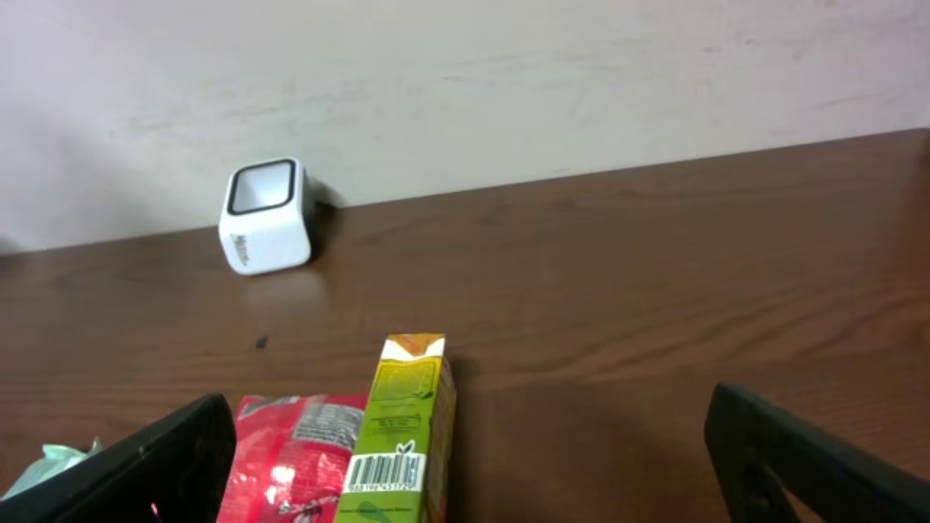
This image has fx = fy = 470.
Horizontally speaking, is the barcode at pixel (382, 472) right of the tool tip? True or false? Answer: false
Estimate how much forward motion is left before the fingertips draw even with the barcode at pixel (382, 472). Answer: 8.3 centimeters
